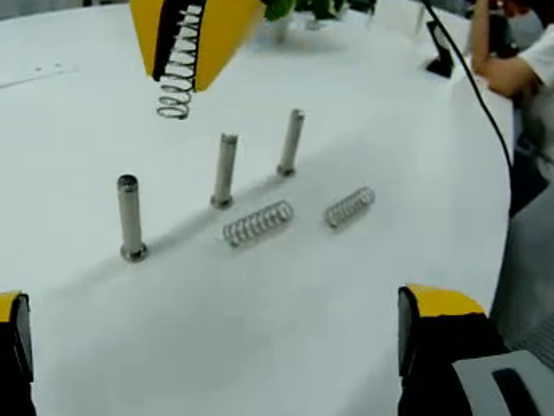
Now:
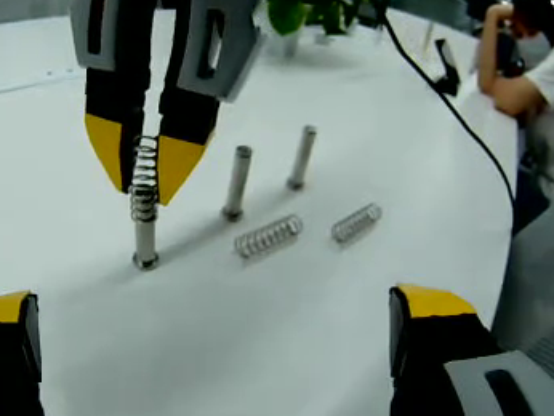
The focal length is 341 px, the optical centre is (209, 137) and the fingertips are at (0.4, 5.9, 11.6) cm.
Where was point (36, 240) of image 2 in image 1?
[26, 237]
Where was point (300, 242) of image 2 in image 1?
[291, 228]
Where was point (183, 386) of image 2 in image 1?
[174, 381]
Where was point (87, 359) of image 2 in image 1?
[78, 355]
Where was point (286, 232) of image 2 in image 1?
[277, 218]
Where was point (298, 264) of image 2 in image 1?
[290, 252]
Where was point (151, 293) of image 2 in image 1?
[140, 286]
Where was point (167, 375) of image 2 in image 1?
[158, 369]
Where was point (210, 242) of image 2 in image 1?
[199, 231]
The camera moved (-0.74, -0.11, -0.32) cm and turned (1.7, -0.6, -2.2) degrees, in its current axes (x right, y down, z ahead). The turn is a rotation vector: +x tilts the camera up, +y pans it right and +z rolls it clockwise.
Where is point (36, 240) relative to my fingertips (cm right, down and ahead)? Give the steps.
In image 1: (26, 237)
Lens distortion: too large to triangulate
Estimated depth ~ 20.9 cm
Right of the camera ~ -12.2 cm
Down from the camera ~ 7.2 cm
Offset = (right, down, depth) - fingertips = (-12.2, 7.2, 20.9) - (0.4, 5.9, 11.6) = (-12.6, 1.3, 9.3) cm
Would closing now pinch that exact spot? no
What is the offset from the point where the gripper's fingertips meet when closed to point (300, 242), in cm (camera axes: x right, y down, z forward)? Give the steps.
In image 1: (291, 228)
Lens distortion: small
Corrected for the turn = (291, 228) rotated by (-1.7, 0.6, 2.2) degrees = (292, 242)
Shift in x = 292 - 300 = -8 px, too small to triangulate
Estimated depth ~ 24.1 cm
Right of the camera ~ 6.8 cm
Down from the camera ~ 7.9 cm
Offset = (right, down, depth) - fingertips = (6.8, 7.9, 24.1) - (0.4, 5.9, 11.6) = (6.4, 2.0, 12.5) cm
Would closing now pinch that exact spot? no
